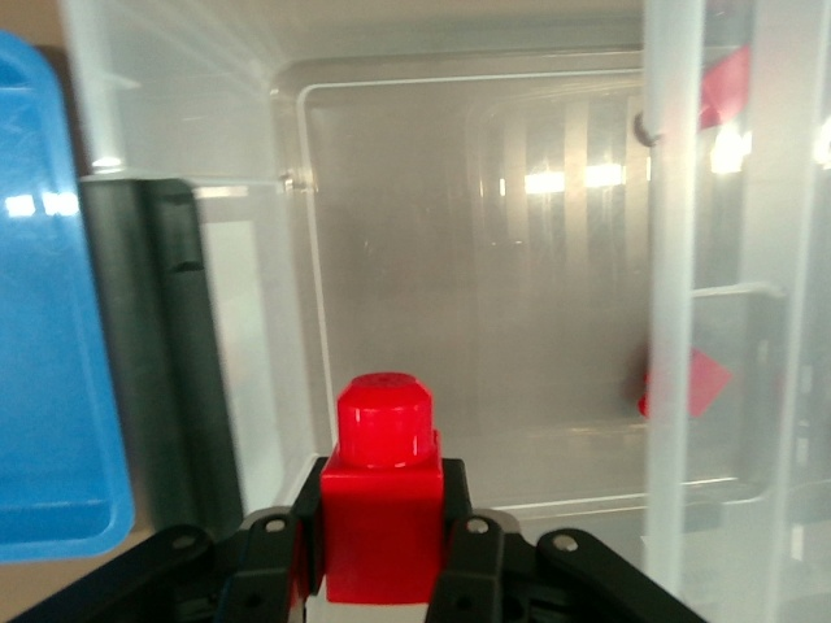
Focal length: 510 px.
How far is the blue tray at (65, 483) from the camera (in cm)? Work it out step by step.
Actual size ~ 28.2 cm
Edge pixels: (66, 127), (66, 556)
Size in pixels = 556 - 127 = 429 px
Depth = focal length * actual size / size in pixels = 510 * 28.2 / 429 = 33.5 cm
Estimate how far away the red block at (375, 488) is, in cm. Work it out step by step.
Actual size ~ 3.1 cm
Edge pixels: (322, 488), (443, 488)
Size in pixels = 443 - 322 = 121 px
Depth = focal length * actual size / size in pixels = 510 * 3.1 / 121 = 13.1 cm
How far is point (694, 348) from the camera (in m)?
0.357
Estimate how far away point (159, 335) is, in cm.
16.7
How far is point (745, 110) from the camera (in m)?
0.318
